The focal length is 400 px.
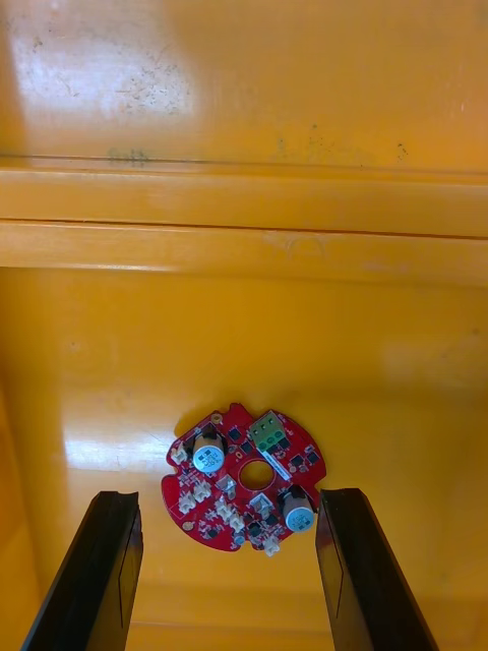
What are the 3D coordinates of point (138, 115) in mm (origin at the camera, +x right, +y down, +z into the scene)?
(-41, -87, 172)

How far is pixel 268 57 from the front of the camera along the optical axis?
0.16 m

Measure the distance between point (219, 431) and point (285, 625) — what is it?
173 millimetres

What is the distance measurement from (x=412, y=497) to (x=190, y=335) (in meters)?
0.17

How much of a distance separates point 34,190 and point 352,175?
128mm

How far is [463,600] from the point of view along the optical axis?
26.4 cm

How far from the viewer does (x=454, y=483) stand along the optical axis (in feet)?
0.76

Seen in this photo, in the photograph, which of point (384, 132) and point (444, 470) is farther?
point (444, 470)

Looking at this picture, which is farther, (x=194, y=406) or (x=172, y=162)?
(x=194, y=406)

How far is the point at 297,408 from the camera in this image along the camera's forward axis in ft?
0.71

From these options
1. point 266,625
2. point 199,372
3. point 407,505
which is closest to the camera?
point 199,372

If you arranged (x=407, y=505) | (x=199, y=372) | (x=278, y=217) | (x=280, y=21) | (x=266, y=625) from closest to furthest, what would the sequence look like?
(x=278, y=217)
(x=280, y=21)
(x=199, y=372)
(x=407, y=505)
(x=266, y=625)

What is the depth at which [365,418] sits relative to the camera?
21.8cm

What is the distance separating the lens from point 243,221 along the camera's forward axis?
0.12 meters

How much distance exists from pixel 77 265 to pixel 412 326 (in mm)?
158

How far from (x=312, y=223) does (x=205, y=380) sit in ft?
0.39

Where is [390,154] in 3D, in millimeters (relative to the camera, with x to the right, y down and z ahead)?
(68, -70, 173)

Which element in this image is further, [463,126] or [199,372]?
[199,372]

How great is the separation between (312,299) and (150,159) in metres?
0.10

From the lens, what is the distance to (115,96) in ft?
0.56

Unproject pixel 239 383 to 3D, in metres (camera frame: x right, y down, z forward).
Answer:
(0.003, 0.036, 0.213)

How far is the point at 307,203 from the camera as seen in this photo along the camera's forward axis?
0.391 ft

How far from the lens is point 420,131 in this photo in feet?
0.56
